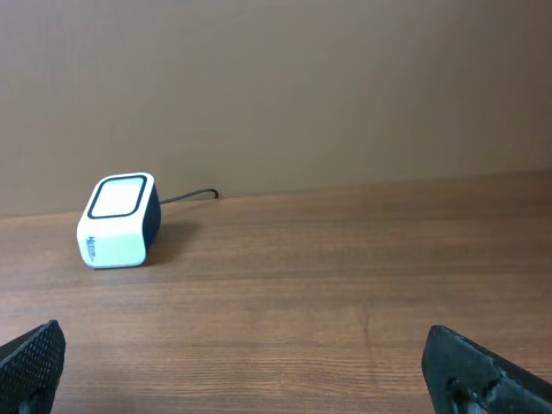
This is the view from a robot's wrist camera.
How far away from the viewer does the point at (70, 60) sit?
546mm

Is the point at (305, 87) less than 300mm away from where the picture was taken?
no

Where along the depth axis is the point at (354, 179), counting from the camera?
636mm

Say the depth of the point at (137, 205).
481mm

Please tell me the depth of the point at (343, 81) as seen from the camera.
566mm

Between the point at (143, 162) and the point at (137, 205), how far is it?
164mm

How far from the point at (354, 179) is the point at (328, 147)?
73mm

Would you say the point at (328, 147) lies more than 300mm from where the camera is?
yes

